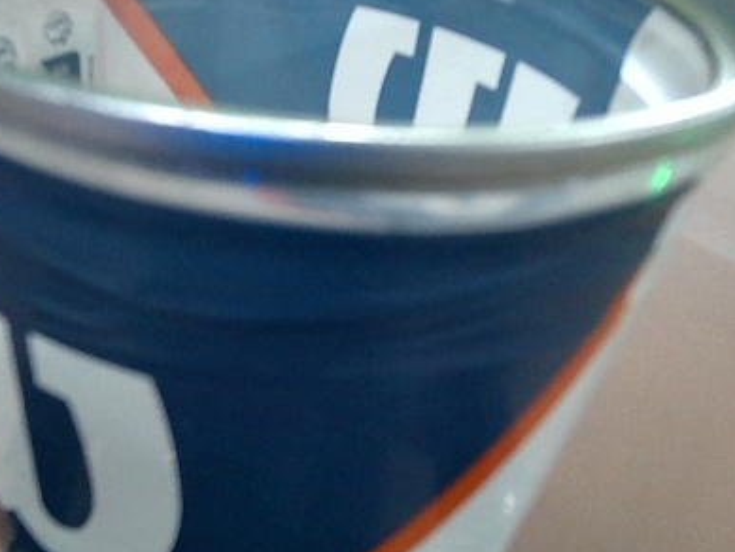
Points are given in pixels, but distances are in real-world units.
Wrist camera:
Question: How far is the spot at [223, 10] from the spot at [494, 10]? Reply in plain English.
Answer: I get 5.1 cm.

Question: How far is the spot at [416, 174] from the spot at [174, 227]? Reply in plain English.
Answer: I get 2.7 cm.

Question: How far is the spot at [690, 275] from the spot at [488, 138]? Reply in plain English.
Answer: I get 34.5 cm.

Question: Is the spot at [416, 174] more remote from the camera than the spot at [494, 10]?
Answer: No.

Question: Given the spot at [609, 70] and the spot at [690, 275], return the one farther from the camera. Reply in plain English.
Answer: The spot at [690, 275] is further.

